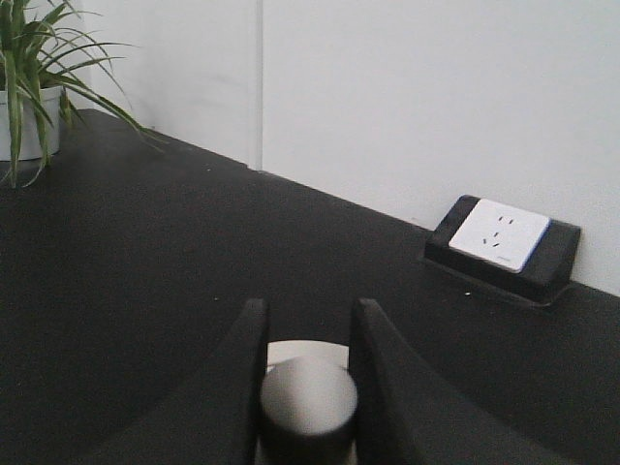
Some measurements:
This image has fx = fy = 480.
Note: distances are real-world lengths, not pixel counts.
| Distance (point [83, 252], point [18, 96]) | 0.378 metres |
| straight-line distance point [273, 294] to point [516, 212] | 0.312 metres |
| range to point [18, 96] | 0.789 metres |
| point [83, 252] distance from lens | 0.578 metres |
